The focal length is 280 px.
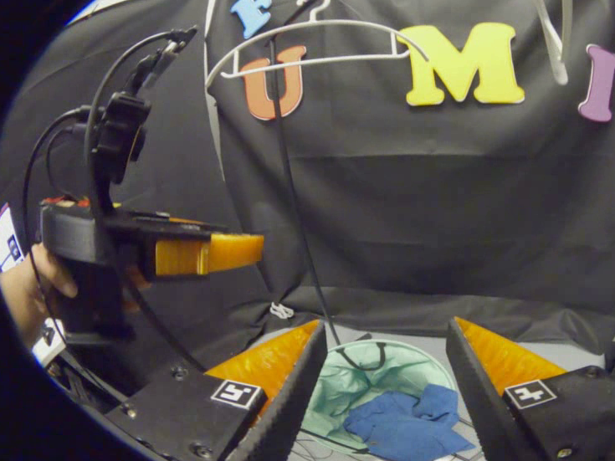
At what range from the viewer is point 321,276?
1117 millimetres

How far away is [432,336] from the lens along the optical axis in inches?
37.80

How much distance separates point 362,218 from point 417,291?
1.376ft

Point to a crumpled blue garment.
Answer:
[401, 425]

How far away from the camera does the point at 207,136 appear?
37.15 inches

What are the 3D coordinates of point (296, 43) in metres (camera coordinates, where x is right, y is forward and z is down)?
(-0.097, 0.710, -0.707)

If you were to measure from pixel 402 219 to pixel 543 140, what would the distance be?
52.1 cm

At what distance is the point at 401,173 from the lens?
29.08 inches

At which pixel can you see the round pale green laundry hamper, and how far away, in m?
[343, 390], 0.492 m

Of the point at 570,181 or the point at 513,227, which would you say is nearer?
the point at 570,181

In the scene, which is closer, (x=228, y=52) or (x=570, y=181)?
(x=570, y=181)

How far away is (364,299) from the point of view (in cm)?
110.2

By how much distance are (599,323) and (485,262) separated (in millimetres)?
633

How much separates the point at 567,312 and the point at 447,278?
0.581 metres

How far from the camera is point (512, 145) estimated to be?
1.724 ft

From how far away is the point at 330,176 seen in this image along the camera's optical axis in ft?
2.843

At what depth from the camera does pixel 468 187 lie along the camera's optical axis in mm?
656

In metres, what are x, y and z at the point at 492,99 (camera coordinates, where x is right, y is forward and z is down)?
(0.459, 0.499, -0.403)
